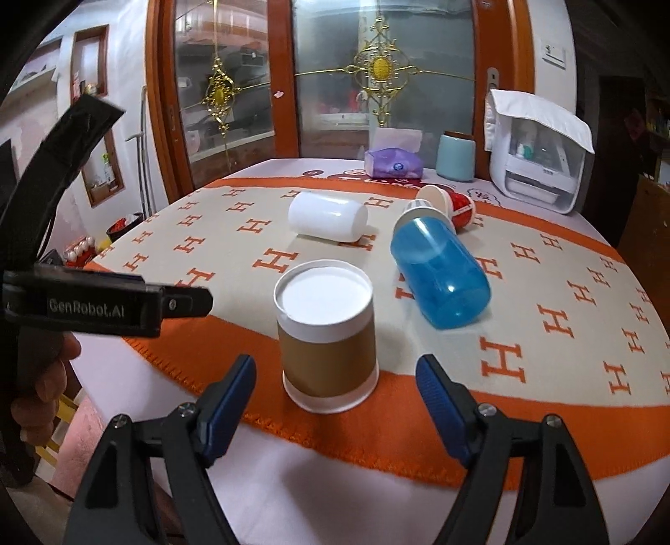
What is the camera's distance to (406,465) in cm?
12.9

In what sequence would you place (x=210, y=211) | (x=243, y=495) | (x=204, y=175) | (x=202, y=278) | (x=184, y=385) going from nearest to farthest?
(x=243, y=495), (x=184, y=385), (x=202, y=278), (x=210, y=211), (x=204, y=175)

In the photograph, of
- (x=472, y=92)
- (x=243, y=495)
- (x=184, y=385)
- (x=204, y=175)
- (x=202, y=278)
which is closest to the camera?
(x=243, y=495)

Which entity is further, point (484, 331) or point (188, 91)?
point (188, 91)

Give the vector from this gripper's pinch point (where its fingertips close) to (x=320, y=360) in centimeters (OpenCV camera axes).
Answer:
(-0.9, 0.2, 0.3)

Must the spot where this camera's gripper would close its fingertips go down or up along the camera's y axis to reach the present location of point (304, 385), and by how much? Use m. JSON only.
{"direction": "down", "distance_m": 0.024}

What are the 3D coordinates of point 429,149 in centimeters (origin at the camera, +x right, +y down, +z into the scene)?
(30.9, -45.6, 71.4)

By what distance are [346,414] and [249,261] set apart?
0.748 ft

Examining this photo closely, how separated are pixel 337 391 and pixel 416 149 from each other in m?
0.634

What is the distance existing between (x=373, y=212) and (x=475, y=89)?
0.601 m

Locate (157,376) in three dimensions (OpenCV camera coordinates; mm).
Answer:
(-161, 79, 181)

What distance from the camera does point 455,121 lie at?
0.616 meters

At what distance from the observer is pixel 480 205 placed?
0.456m

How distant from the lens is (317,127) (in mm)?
779

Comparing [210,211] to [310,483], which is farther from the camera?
[210,211]

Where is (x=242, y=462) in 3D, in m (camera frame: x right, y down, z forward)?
(-0.062, 0.115, 0.134)

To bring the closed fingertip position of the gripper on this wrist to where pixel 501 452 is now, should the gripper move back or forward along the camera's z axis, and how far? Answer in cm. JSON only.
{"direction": "back", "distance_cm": 7.5}

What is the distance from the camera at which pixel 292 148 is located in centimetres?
83.5

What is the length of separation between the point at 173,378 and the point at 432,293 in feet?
0.767

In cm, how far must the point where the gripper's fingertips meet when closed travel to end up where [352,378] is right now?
2.9

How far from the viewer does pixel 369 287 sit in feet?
0.448

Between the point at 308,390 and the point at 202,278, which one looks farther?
the point at 202,278

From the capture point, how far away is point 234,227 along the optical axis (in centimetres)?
39.6

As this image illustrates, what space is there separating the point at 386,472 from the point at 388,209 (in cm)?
39.7

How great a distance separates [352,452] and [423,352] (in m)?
0.100

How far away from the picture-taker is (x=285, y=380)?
0.170 metres

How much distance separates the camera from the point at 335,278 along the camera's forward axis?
0.146m
